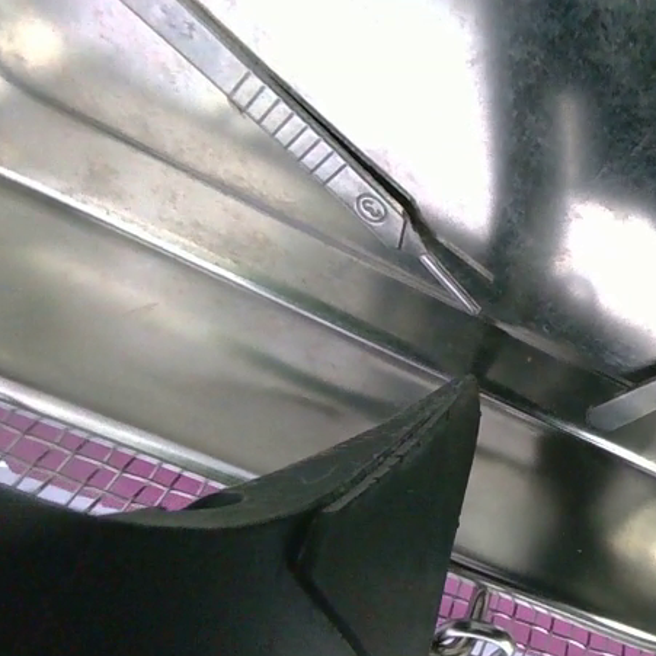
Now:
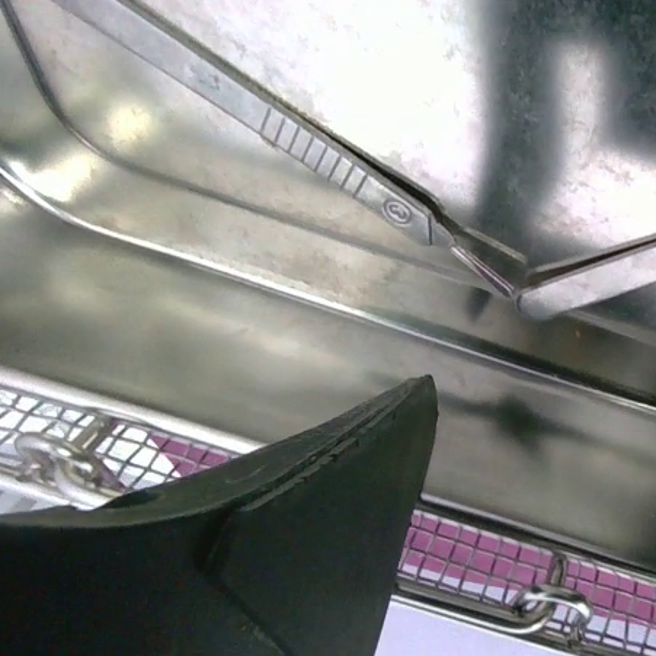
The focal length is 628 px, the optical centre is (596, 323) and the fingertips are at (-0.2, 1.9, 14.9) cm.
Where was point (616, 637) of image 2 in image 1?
out of view
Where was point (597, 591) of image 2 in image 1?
[514, 626]
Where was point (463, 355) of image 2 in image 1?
[398, 363]
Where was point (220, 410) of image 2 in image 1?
[112, 396]
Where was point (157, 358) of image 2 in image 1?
[37, 326]
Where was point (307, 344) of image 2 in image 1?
[225, 330]
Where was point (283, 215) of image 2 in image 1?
[228, 187]
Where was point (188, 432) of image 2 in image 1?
[69, 418]
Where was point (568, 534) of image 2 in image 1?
[486, 562]
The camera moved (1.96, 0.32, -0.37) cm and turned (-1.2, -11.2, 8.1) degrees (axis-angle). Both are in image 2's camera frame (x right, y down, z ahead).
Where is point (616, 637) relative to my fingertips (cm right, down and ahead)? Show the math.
Match in image 1: out of view, so can't triangulate
Depth ~ 14.2 cm
Right of the camera = (x - centre x) * depth / focal length = (616 - 596) * 14.2 / 628 = 0.5 cm
Down from the camera = (y - centre y) * depth / focal length = (637 - 323) * 14.2 / 628 = 7.1 cm
From the fingertips = (right, down, depth) - fingertips = (0.5, 7.1, 14.2) - (-0.2, 1.9, 14.9) = (0.7, 5.2, -0.7) cm
If I closed now, would that point be between the fingertips? no
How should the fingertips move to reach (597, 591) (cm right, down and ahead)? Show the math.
Match in image 1: (514, 626)
Lens distortion: small
Without the rotation = (514, 626) rotated by (1.2, 11.2, -8.1) degrees = (679, 610)
Parallax in x = 679 - 597 = 82 px
Pixels from centre = 679 - 596 = 83 px
Depth = (focal length * move right - pixels from centre * move ahead) / parallax = (628 * 1.96 - 83 * (-0.37)) / 82 = (1230.88 - (-30.71)) / 82 = 1261.59 / 82 = 15.4 cm
Right of the camera = (x - centre x) * depth / focal length = (597 - 596) * 15.4 / 628 = 0.0 cm
Down from the camera = (y - centre y) * depth / focal length = (591 - 323) * 15.4 / 628 = 6.6 cm
From the fingertips = (right, down, depth) - fingertips = (0.0, 6.6, 15.4) - (-0.2, 1.9, 14.9) = (0.2, 4.7, 0.5) cm
If I closed now, would that point be between the fingertips? no
